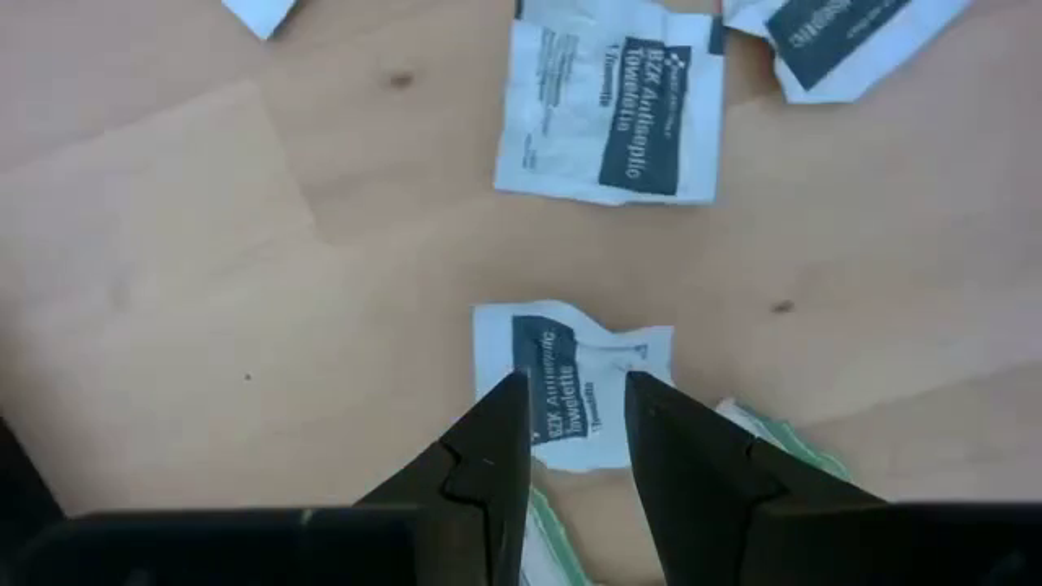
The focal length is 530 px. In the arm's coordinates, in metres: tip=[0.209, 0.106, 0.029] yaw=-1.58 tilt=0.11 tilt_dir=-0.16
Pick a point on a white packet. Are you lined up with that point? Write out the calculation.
White packet: pixel (538, 339)
Where the gripper would land: (560, 337)
Offset right in the image ≈ -0.006 m
Offset up in the image ≈ 0.000 m
Image right, in the arm's axes = (cos(yaw), sin(yaw)) = (cos(-1.58), sin(-1.58)) = (-0.009, -1.000)
Image up, in the arm's axes = (-sin(yaw), cos(yaw)) = (1.000, -0.009)
Move = offset right × image right + offset up × image up = -0.006 × (-0.009, -1.000) + 0.000 × (1.000, -0.009) = (0.000, 0.006) m
Goal = tip + move = (0.209, 0.106) + (0.000, 0.006) = (0.209, 0.112) m
Distance to move = √(0.000² + 0.006²) = 0.006 m
Lined up (within 0.02 m)? 0.006 < 0.02, so yes
